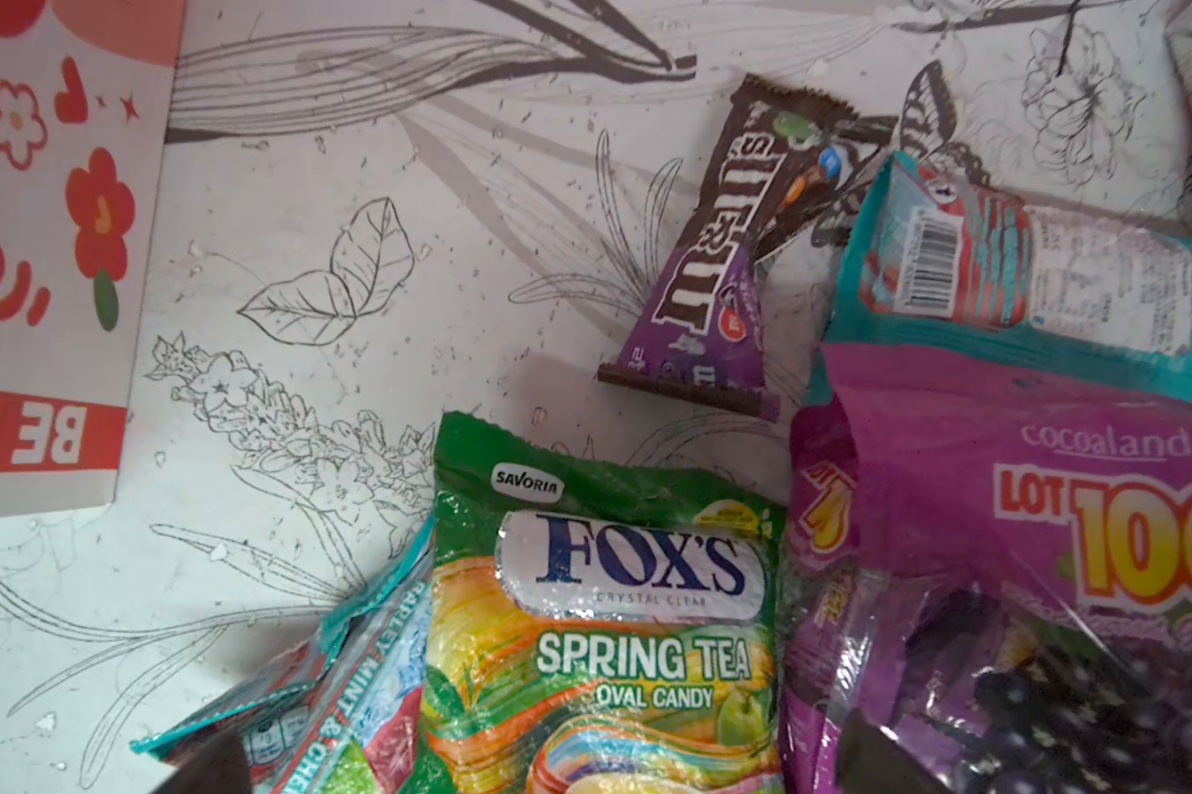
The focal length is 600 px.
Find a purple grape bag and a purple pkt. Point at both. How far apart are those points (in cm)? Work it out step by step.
Purple grape bag: at (1097, 598), depth ≈ 14.6 cm
Purple pkt: at (694, 346), depth ≈ 20.1 cm
Offset across the image ≈ 10.6 cm
Depth offset = 20.1 - 14.6 = 5.5 cm
Distance = sqrt(offset across the image^2 + depth offset^2) = sqrt(10.6^2 + 5.5^2) = 11.9 cm
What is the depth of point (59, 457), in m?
0.177
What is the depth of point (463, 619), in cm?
17.6
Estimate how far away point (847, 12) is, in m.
0.245
